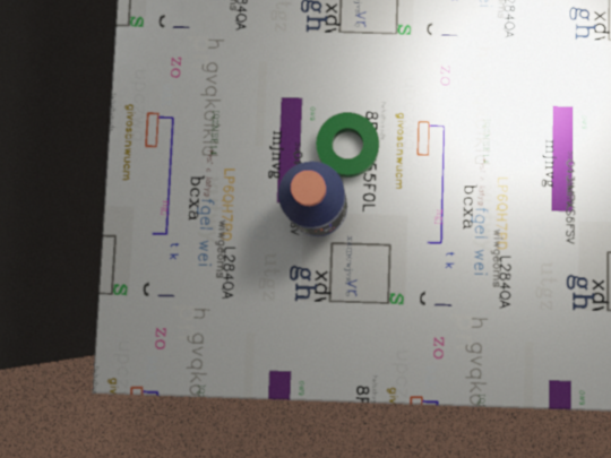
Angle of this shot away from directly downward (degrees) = 7 degrees
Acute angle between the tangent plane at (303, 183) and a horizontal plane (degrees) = 0 degrees
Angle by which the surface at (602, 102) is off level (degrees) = 0 degrees
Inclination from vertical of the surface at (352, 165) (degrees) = 90 degrees
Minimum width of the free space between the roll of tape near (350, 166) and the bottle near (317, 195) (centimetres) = 0.8 cm
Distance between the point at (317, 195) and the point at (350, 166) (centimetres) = 13.1 cm
